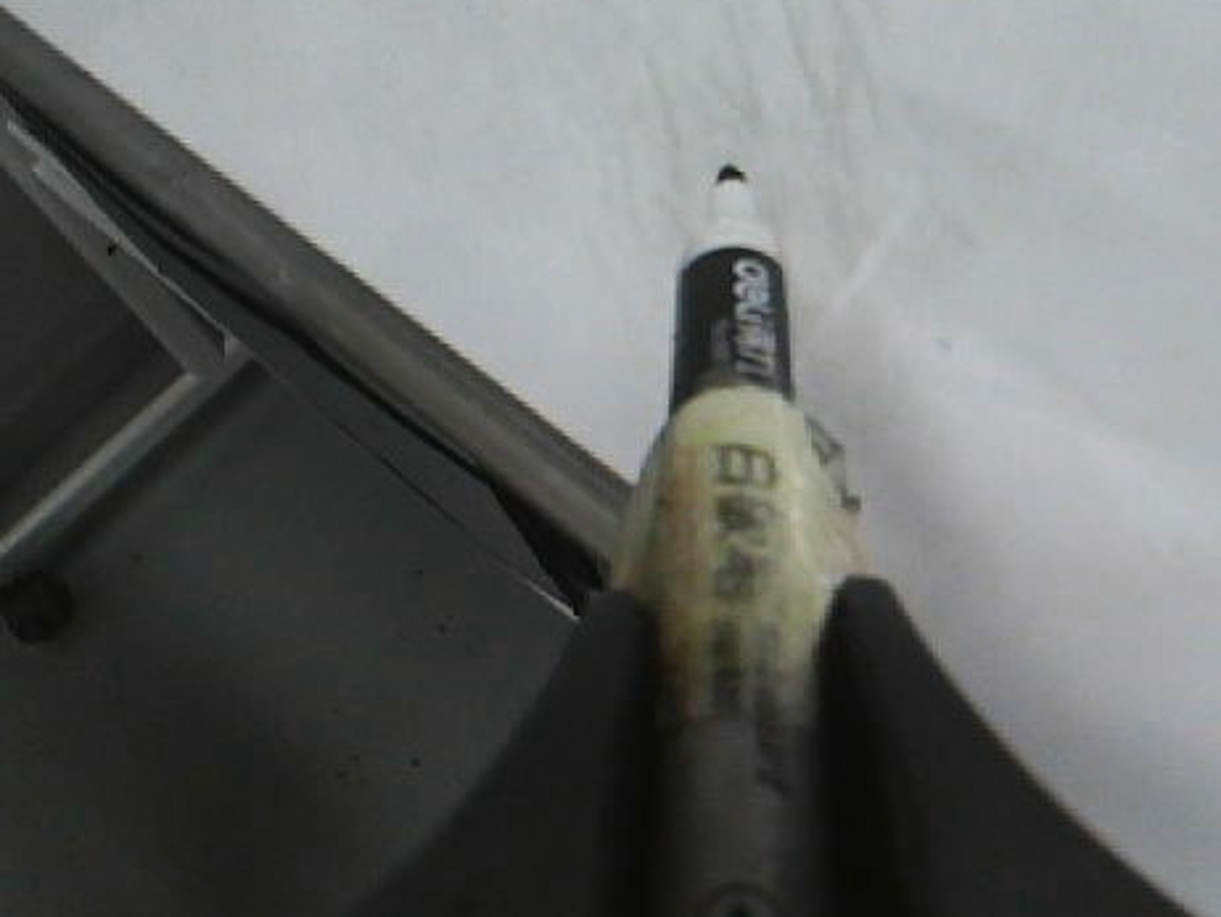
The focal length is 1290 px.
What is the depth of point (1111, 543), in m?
0.227
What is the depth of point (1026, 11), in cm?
21.5
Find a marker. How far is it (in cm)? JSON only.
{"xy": [738, 545], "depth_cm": 11.8}
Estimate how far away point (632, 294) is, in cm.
27.7
